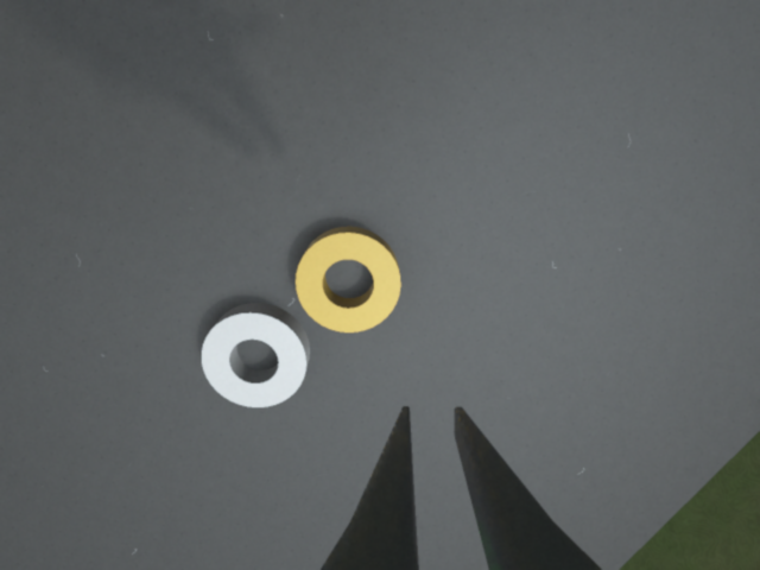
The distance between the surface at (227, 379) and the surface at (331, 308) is 8.6 cm.
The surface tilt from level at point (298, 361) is 1°.
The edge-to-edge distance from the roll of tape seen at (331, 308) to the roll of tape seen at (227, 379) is 1.5 cm.
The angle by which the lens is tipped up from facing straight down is 18°.
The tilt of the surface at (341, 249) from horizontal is 0°.
